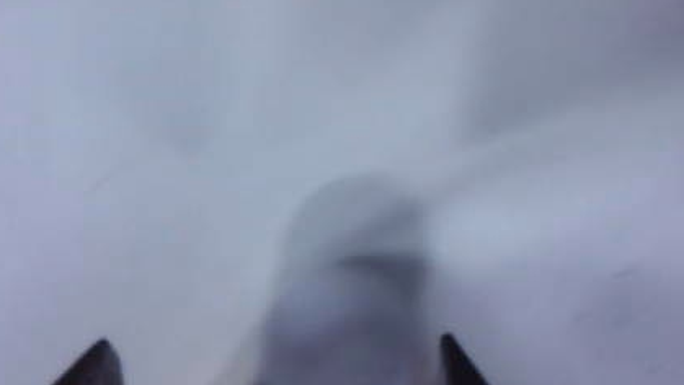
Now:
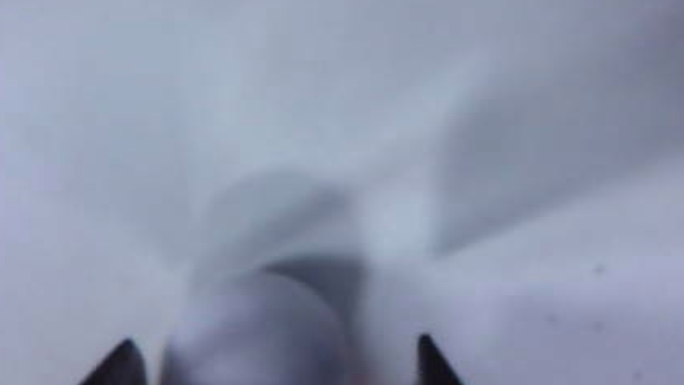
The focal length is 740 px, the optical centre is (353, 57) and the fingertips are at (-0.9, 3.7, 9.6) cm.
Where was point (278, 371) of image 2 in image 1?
[349, 352]
